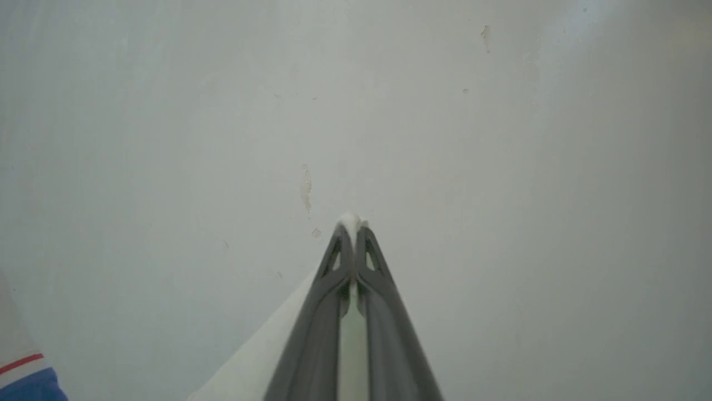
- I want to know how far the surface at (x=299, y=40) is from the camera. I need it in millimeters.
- 525 millimeters
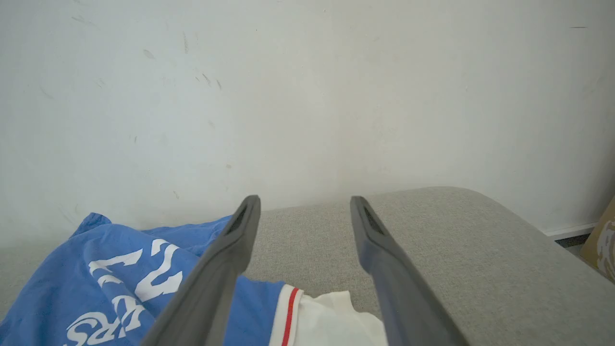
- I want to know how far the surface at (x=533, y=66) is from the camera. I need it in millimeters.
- 400 millimeters
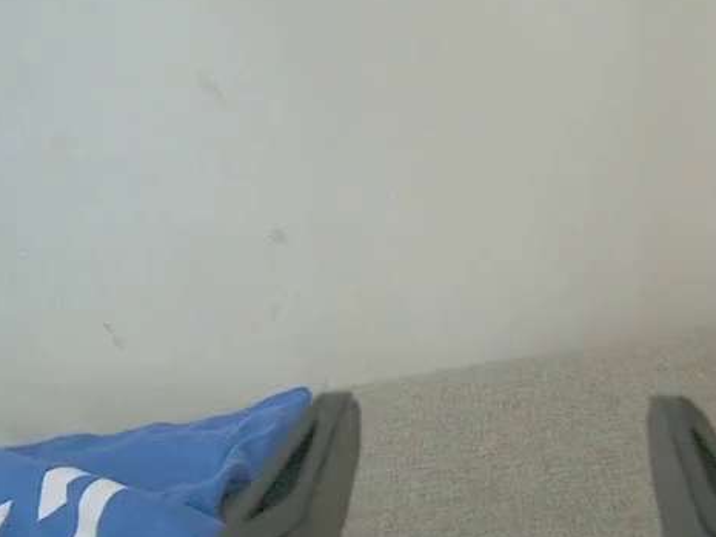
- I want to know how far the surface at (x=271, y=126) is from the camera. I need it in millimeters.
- 437 millimeters
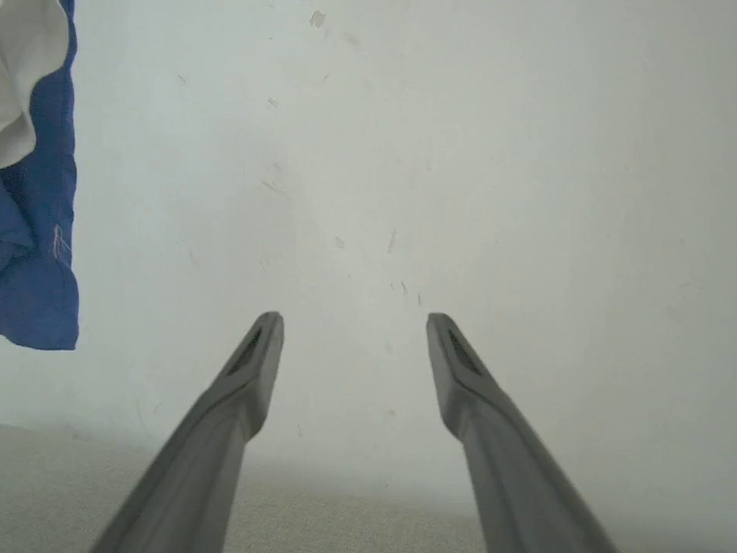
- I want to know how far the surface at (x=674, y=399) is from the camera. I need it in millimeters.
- 385 millimeters
